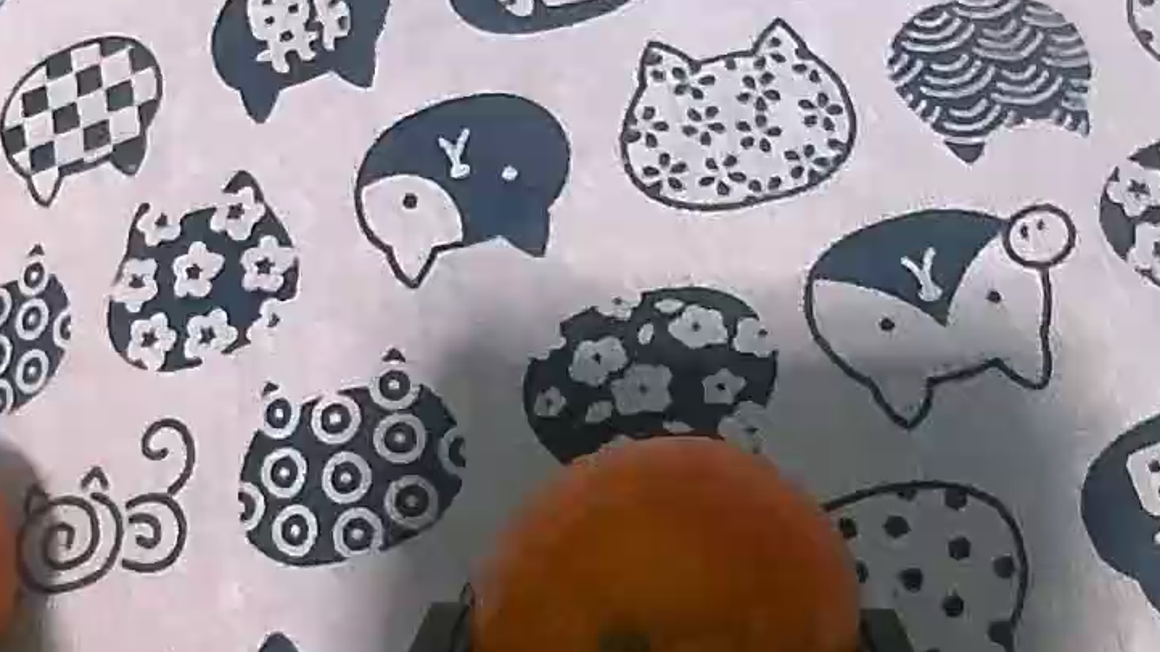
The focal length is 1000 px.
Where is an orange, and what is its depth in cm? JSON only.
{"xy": [670, 614], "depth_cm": 10.1}
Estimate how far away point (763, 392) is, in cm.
16.1
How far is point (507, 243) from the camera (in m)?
0.17
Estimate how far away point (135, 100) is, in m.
0.18
